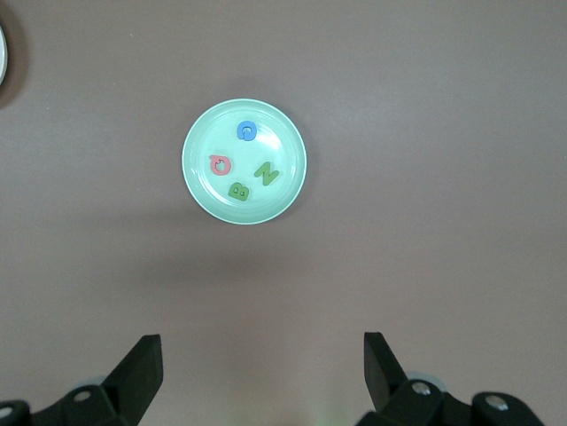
sideways offset of the mint plate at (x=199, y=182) from fingertips ... 13 cm to the left.
